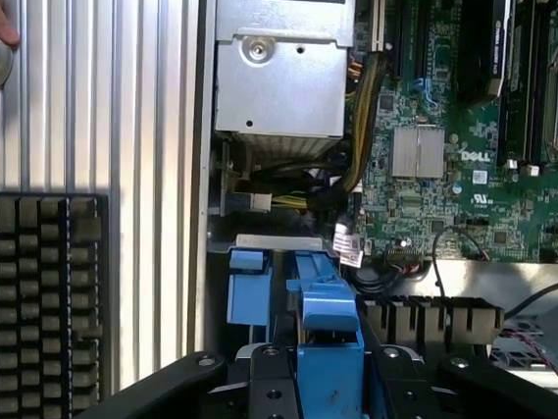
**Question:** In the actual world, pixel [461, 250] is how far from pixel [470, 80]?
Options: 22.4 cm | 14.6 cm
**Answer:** 14.6 cm

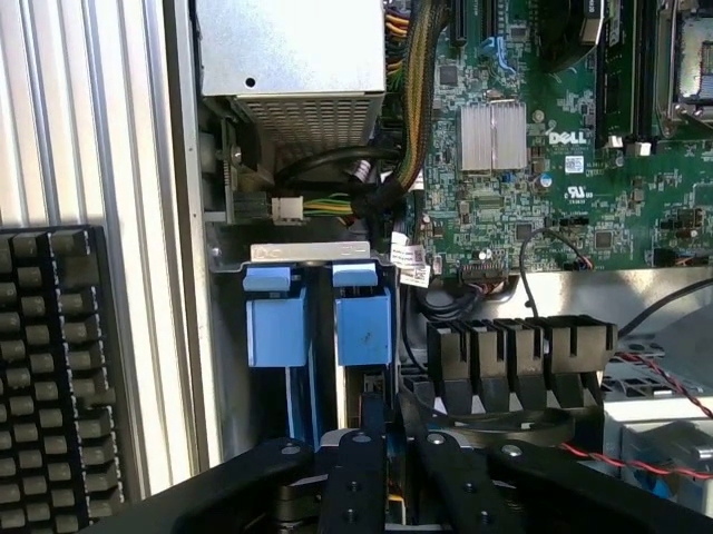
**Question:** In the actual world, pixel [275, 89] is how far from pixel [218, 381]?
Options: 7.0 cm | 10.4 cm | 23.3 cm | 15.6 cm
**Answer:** 10.4 cm

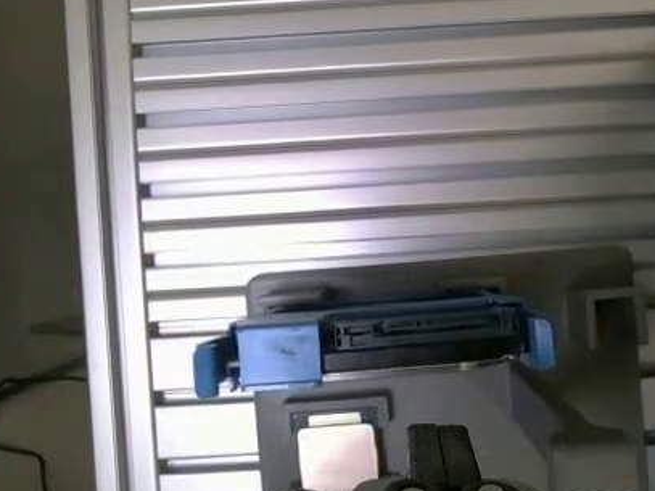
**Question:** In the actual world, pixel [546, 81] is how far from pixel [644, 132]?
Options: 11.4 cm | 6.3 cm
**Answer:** 6.3 cm

